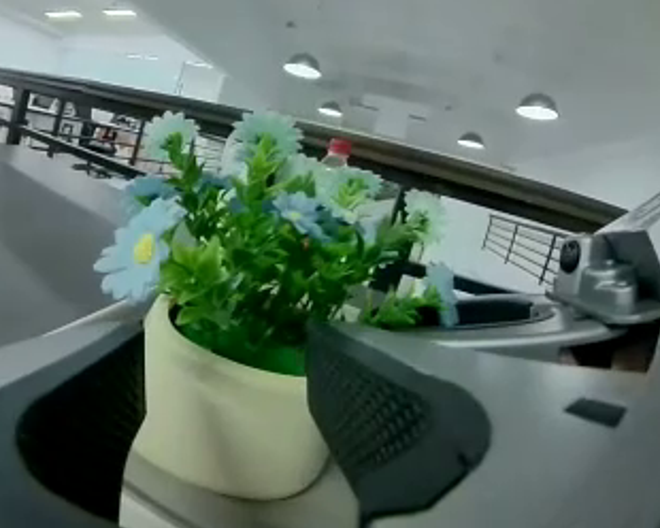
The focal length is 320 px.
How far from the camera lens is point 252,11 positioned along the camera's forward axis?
159.36 inches

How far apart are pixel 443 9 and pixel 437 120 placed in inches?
122.23

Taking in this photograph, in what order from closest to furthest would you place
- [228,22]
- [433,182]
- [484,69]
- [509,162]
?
[433,182]
[228,22]
[484,69]
[509,162]

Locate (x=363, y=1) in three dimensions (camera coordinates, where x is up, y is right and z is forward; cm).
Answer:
(351.5, 68.2, 356.9)

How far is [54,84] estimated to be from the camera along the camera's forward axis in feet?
2.315

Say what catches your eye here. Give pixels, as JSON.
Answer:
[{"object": "pot", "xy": [233, 405]}]

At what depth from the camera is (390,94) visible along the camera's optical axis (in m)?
6.083

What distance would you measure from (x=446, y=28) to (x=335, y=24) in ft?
5.570

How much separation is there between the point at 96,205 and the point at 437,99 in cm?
709.0

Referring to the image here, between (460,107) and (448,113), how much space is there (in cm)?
31.7

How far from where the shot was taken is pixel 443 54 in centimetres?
455.6

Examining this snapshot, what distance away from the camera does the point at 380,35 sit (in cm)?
433.8

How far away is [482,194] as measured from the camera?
2.213ft

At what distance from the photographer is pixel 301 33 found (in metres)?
4.537

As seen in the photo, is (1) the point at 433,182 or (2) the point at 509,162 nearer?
(1) the point at 433,182

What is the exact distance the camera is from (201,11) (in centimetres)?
313.0

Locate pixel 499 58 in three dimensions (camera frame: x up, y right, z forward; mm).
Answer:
(2933, 2850, 4329)
